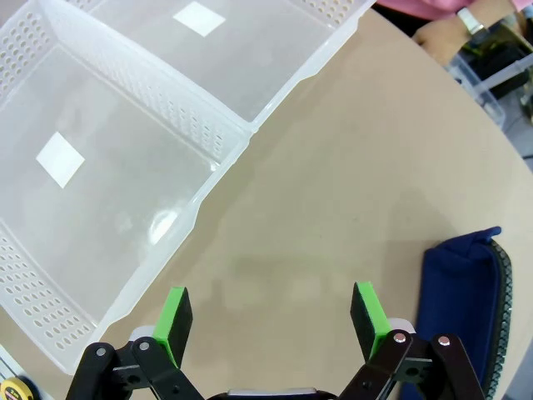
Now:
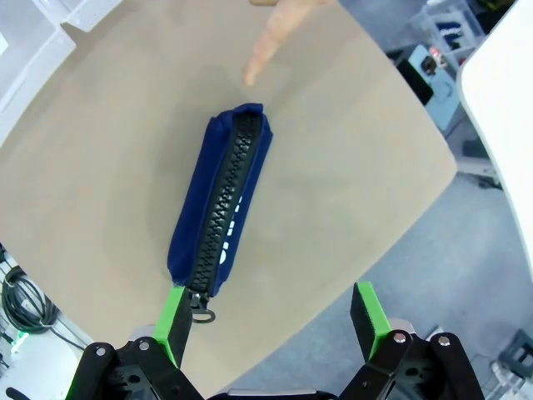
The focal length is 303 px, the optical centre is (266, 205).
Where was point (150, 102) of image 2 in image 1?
[357, 244]
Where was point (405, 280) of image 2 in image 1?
hidden
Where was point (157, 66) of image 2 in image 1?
[355, 195]
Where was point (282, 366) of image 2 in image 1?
out of view
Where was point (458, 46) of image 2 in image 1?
hidden
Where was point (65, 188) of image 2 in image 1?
[247, 376]
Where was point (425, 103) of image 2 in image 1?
hidden
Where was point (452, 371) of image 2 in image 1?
on the gripper
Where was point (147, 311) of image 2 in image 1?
out of view
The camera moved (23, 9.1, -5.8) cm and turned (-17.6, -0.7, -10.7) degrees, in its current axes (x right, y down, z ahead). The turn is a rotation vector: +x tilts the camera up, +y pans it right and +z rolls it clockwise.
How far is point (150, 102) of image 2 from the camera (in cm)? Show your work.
Match in image 1: (357, 244)
Lens distortion: too large to triangulate
Estimated depth ≈ 33.4 cm
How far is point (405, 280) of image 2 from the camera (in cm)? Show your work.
Match in image 1: hidden, so can't triangulate
Estimated depth ≈ 145.0 cm
